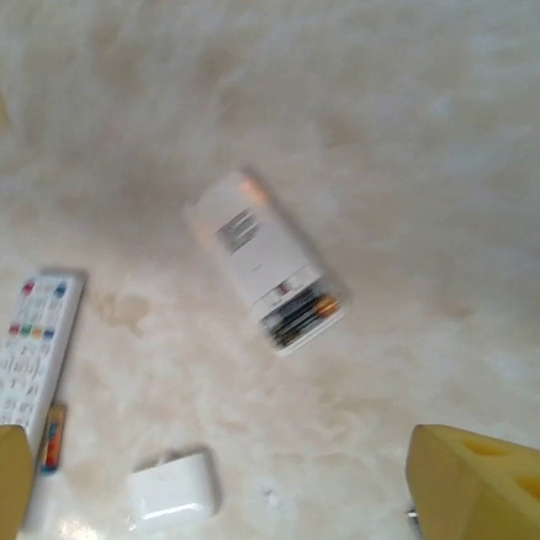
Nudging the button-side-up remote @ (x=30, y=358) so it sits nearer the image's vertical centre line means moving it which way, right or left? right
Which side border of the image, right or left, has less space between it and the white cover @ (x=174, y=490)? left
